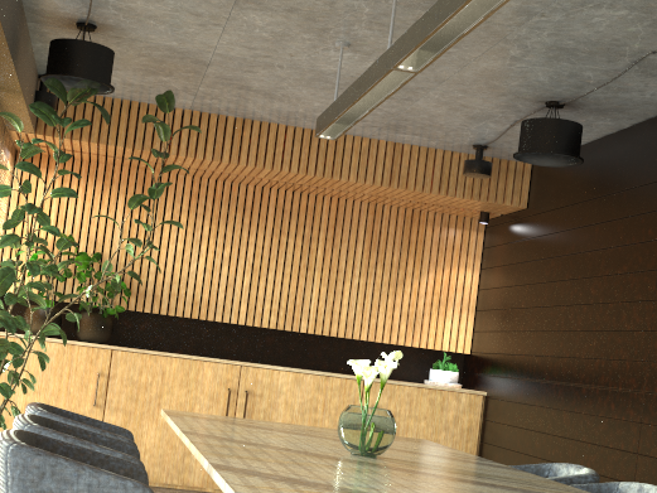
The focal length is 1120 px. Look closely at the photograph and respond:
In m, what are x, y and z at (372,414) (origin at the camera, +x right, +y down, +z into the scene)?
(0.22, 0.82, 5.46)

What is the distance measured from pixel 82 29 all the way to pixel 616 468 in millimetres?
4983

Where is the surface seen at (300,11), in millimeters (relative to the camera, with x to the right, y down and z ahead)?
(-175, -1446, 6991)

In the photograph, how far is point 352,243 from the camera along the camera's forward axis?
11599 millimetres

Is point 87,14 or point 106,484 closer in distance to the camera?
point 106,484

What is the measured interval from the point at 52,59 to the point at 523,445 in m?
5.31

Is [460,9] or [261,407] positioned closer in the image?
[460,9]

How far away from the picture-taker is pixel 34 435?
15.1ft

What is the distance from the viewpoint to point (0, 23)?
6416mm

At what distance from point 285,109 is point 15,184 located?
3.02 metres

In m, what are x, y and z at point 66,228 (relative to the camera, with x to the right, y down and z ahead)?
(-2.60, -0.18, 11.01)

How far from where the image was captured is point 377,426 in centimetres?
544

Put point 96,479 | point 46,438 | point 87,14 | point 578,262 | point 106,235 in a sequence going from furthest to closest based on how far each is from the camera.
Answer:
1. point 106,235
2. point 578,262
3. point 87,14
4. point 46,438
5. point 96,479

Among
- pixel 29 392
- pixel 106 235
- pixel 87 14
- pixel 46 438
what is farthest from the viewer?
pixel 106 235

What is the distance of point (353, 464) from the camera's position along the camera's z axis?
4978 mm

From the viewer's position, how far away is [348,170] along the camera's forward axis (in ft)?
34.4

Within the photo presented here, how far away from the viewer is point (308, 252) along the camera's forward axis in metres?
11.5

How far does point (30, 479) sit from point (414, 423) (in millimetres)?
7220

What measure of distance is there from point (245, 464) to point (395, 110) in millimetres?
5405

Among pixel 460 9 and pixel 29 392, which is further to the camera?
pixel 29 392

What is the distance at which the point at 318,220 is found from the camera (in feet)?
37.9

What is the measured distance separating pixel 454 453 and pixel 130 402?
4624mm

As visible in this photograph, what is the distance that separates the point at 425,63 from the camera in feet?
18.3
